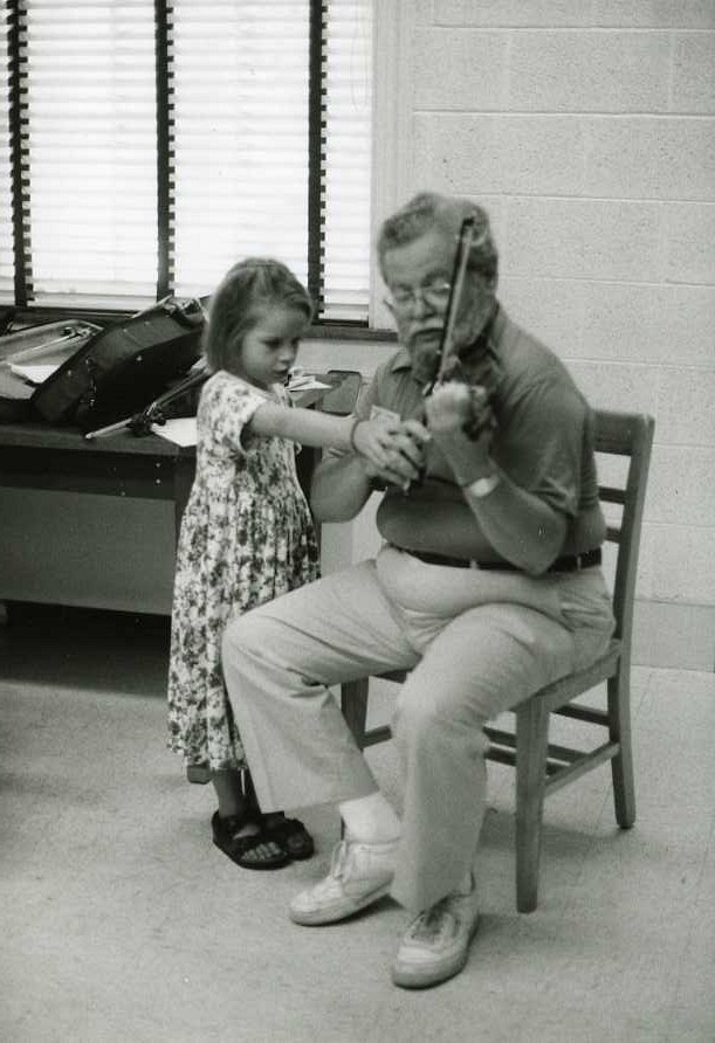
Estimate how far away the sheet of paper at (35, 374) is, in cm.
311.3
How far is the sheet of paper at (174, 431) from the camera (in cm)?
290.0
